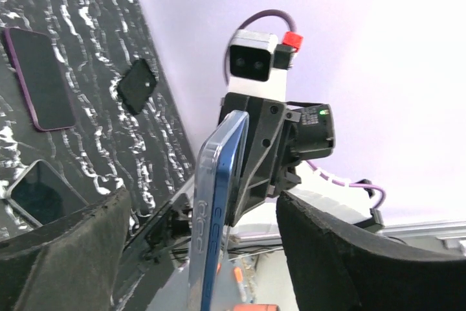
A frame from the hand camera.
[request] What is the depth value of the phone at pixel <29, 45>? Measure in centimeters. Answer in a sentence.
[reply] The camera is separated from the phone at pixel <29, 45> by 40.0 centimeters.
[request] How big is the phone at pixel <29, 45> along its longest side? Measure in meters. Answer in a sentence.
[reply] Based on the photo, the length of the phone at pixel <29, 45> is estimated at 0.148 meters.
